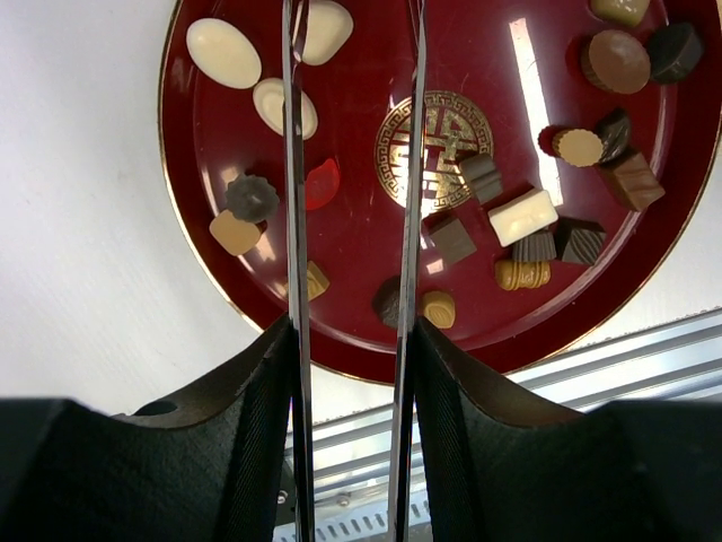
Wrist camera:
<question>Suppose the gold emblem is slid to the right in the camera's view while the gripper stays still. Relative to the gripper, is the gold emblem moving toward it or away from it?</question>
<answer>away from it</answer>
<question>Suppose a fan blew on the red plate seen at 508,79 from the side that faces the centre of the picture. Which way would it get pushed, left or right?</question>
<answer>right</answer>
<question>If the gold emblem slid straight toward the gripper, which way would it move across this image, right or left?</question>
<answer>left</answer>
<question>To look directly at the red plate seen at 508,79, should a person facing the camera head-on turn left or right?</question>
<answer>left</answer>
